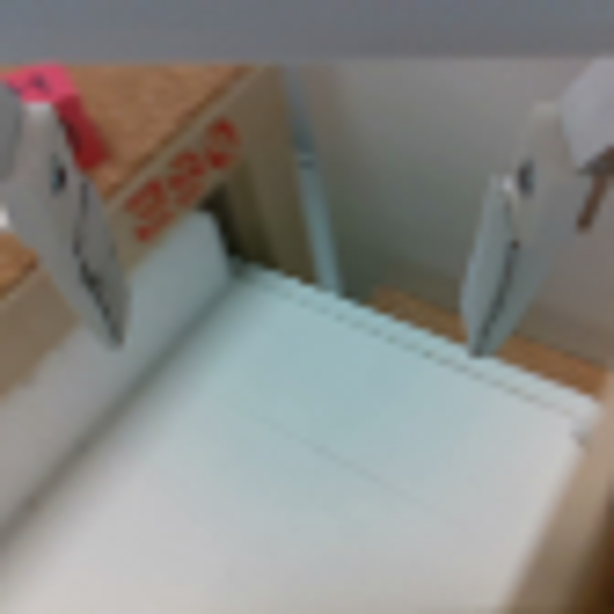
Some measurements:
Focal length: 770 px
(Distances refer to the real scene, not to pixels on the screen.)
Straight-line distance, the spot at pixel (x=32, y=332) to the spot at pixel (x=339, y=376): 152 mm.
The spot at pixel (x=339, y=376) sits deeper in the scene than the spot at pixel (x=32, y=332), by 68 mm.
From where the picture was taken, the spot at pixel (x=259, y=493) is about 362 mm away.
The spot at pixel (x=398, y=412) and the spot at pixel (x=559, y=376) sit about 173 mm from each other.
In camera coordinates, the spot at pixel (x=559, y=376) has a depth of 507 mm.
